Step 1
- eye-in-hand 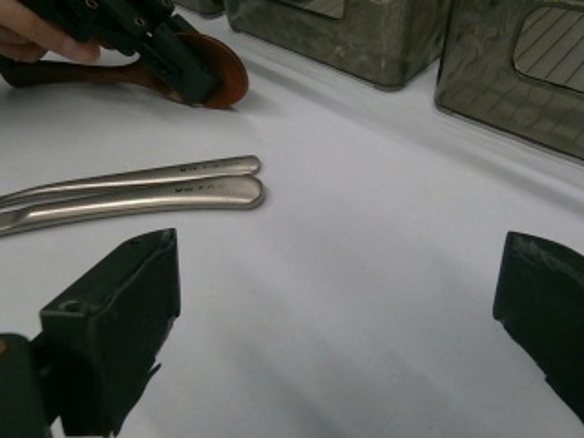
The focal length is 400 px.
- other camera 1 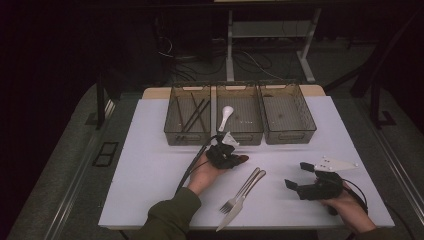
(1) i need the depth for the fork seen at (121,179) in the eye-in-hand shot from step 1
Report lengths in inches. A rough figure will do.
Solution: 8 inches
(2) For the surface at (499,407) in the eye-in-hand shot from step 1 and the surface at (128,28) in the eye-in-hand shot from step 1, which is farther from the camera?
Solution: the surface at (128,28) in the eye-in-hand shot from step 1
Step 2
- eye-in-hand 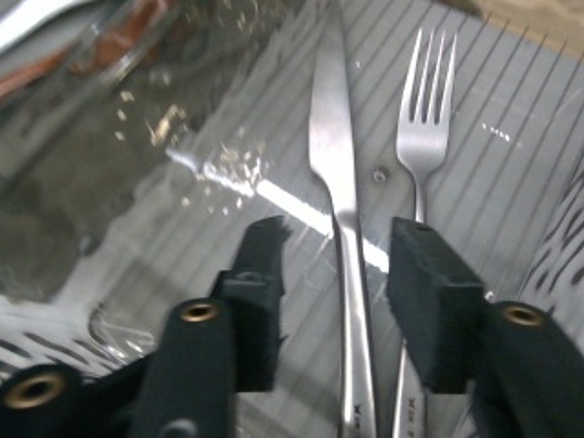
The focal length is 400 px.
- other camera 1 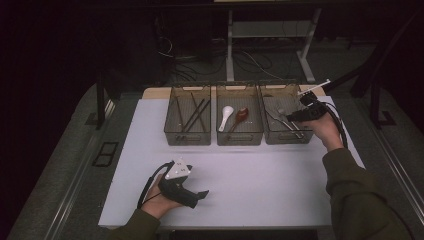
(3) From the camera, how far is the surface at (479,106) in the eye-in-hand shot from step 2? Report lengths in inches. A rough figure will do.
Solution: 7 inches
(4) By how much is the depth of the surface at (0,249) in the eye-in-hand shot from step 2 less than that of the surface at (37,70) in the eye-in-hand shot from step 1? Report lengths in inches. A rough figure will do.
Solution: 3 inches
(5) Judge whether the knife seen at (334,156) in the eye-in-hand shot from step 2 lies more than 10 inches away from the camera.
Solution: no
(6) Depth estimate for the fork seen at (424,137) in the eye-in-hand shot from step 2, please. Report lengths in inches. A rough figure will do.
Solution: 7 inches
